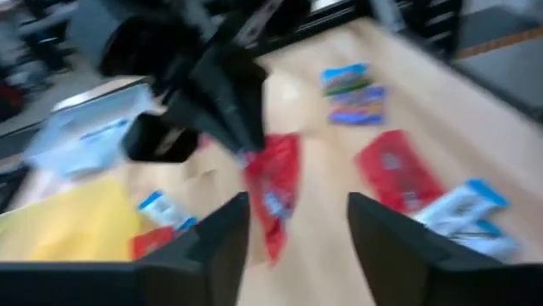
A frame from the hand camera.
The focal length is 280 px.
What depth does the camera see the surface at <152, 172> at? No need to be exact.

approximately 17 inches

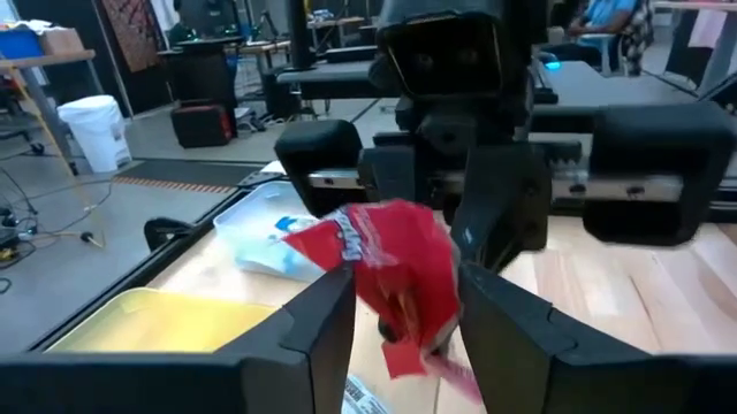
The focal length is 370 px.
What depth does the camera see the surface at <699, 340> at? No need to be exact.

approximately 12 inches

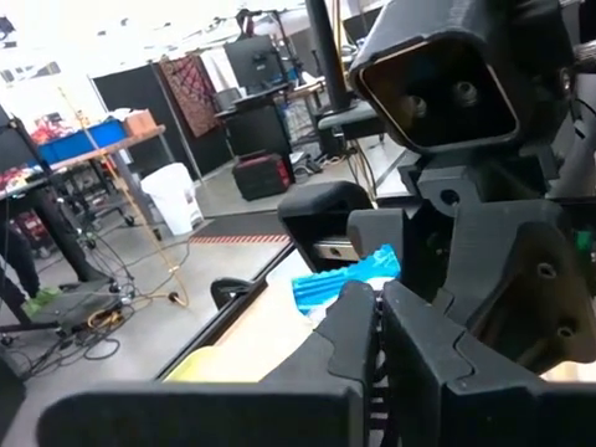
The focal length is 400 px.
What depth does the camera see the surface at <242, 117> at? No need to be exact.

approximately 173 inches

